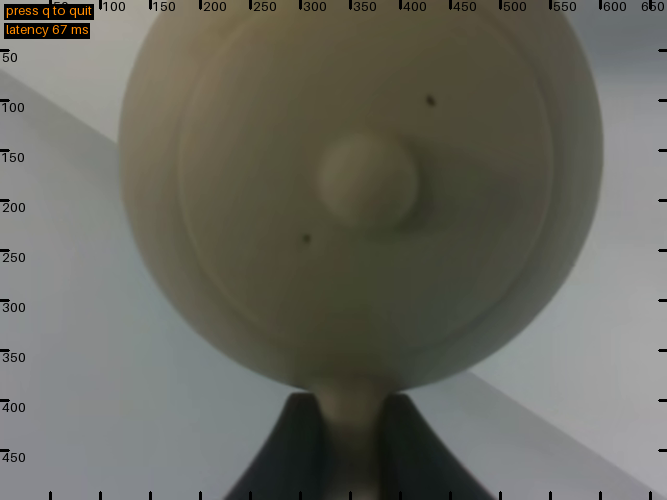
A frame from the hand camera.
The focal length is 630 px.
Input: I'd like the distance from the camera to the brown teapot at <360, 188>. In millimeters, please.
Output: 96 mm
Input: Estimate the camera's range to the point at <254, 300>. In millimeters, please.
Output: 106 mm
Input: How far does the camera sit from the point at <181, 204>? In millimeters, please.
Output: 101 mm
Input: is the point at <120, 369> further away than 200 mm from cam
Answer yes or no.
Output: Yes
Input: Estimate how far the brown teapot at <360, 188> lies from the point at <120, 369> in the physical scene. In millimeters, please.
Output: 306 mm
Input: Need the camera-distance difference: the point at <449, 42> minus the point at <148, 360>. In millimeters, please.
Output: -271 mm
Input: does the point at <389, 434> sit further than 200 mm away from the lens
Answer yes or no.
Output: No
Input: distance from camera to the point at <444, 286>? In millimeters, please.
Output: 106 mm
